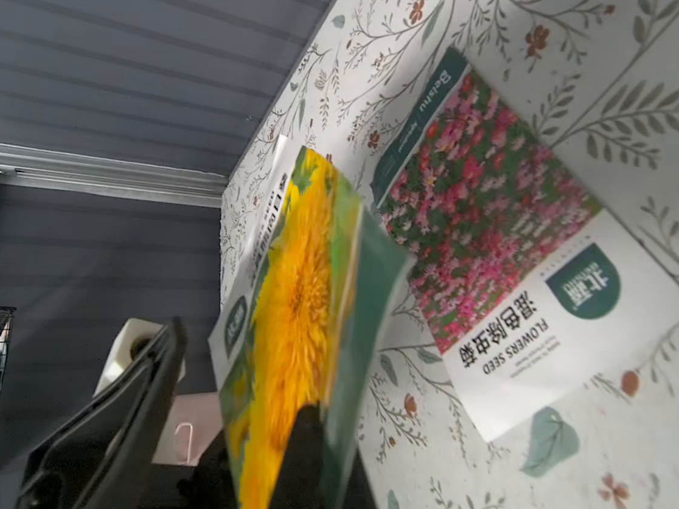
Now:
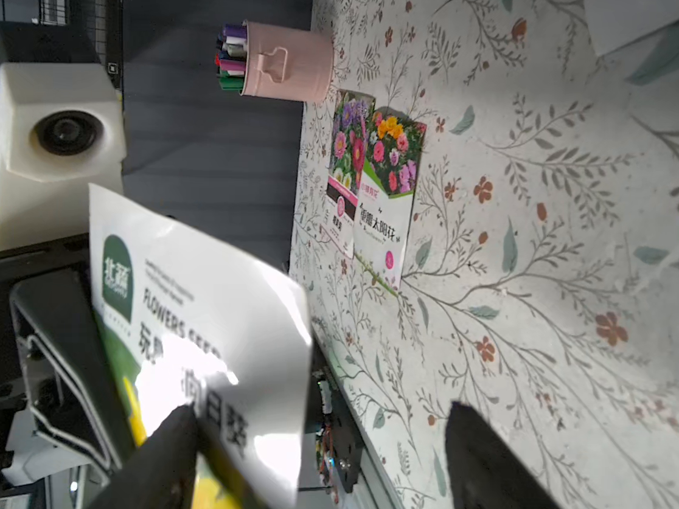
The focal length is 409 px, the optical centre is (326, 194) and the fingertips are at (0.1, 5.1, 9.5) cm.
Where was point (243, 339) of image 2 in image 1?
out of view
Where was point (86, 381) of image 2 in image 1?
out of view
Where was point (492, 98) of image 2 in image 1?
[409, 482]
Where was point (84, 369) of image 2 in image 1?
out of view
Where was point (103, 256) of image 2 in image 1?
out of view
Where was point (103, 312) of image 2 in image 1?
out of view
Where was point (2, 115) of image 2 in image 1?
out of view
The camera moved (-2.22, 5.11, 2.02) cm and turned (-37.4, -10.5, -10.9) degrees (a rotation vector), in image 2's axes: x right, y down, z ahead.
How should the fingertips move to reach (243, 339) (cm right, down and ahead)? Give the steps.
In image 1: out of view, so can't triangulate
Depth ≈ 7.8 cm
Right of the camera ≈ -1.6 cm
Down from the camera ≈ 2.6 cm
From the fingertips = (right, down, depth) - fingertips = (-1.6, 2.6, 7.8) - (0.1, 5.1, 9.5) = (-1.7, -2.5, -1.7) cm
Between the fingers? no
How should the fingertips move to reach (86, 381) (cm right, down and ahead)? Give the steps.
In image 1: out of view, so can't triangulate
Depth ≈ 12.2 cm
Right of the camera ≈ -7.2 cm
Down from the camera ≈ 5.2 cm
From the fingertips = (right, down, depth) - fingertips = (-7.2, 5.2, 12.2) - (0.1, 5.1, 9.5) = (-7.3, 0.1, 2.7) cm
Between the fingers? no
